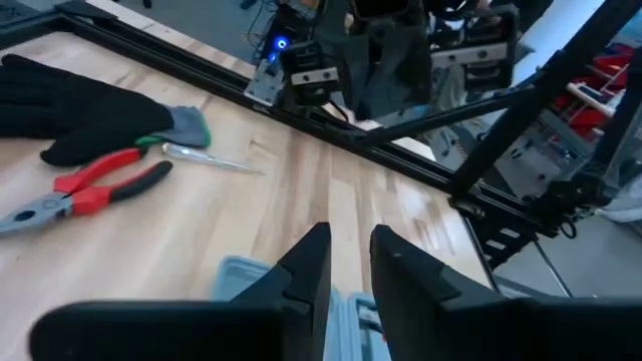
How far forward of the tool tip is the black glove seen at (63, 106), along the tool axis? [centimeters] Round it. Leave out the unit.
25
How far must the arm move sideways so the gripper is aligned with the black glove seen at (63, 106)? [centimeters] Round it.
29 to the left
